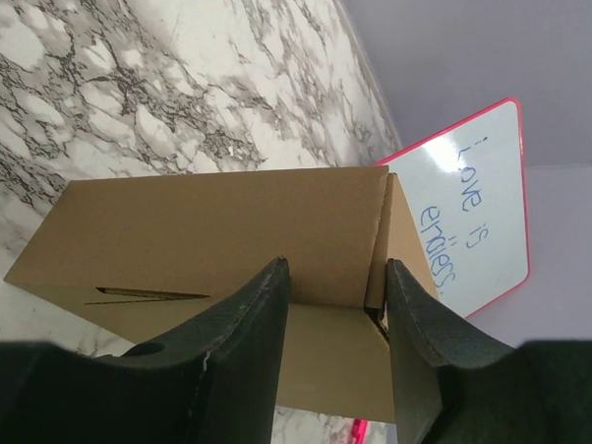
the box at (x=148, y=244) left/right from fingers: left by 81 millimetres
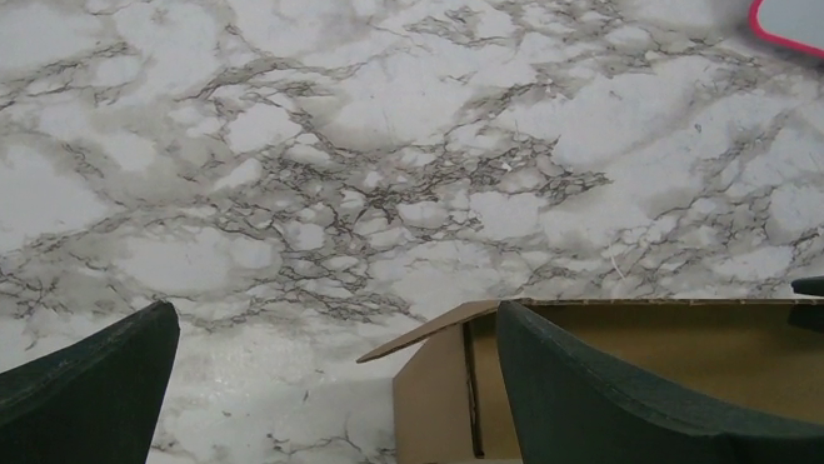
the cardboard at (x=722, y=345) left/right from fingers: right by 164 millimetres
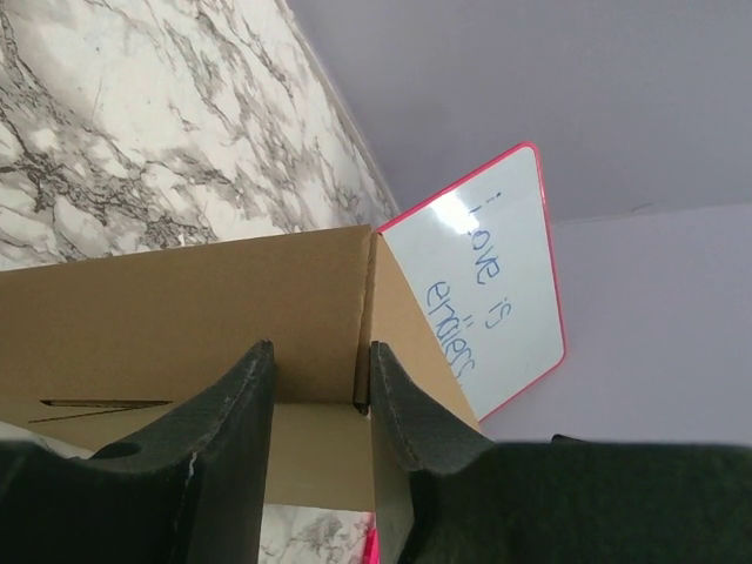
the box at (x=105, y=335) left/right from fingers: left by 79 millimetres
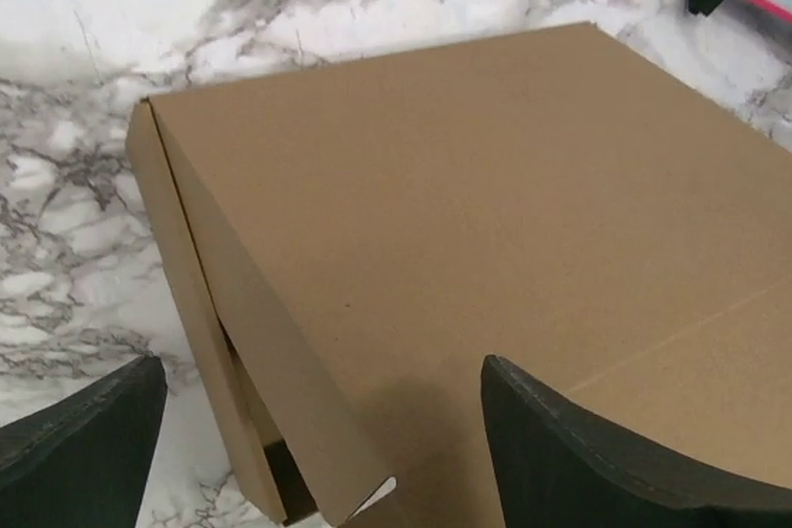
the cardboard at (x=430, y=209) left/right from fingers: right by 36 millimetres
